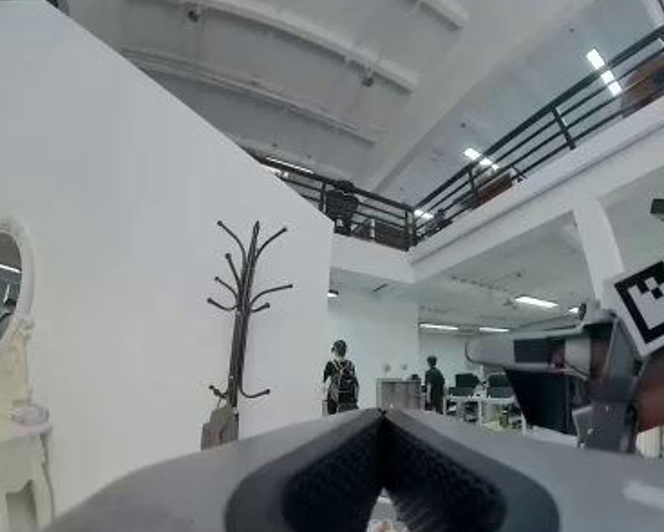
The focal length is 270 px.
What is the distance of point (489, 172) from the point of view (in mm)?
3012

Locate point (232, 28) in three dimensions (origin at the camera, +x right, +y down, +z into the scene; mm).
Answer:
(-1911, -4175, 3896)

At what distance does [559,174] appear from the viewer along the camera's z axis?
1778 mm

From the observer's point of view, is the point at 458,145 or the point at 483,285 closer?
the point at 483,285

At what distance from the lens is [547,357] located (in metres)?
0.168

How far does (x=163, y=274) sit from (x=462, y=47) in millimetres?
5129

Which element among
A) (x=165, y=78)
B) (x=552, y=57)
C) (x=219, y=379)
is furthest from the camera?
(x=165, y=78)

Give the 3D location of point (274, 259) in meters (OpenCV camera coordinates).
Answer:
(-0.314, -0.034, 1.483)

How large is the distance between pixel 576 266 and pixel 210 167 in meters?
4.461

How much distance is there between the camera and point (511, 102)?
4033 mm

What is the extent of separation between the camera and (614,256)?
51.32 inches

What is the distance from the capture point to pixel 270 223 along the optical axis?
154.8cm

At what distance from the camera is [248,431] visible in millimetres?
1144

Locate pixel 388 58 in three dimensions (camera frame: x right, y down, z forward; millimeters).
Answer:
(893, -3752, 4144)

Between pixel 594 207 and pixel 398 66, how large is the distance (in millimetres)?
4327

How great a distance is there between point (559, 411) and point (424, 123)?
15.990ft

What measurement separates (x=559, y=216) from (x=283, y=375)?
245.2cm

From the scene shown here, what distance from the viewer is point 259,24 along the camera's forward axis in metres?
3.833

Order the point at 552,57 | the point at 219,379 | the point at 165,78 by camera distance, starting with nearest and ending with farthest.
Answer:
the point at 219,379
the point at 552,57
the point at 165,78

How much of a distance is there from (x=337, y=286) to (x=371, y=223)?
3.594 ft

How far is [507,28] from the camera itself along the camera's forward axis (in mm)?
2632

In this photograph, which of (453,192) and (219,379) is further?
(453,192)

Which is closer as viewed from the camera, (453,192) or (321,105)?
(453,192)
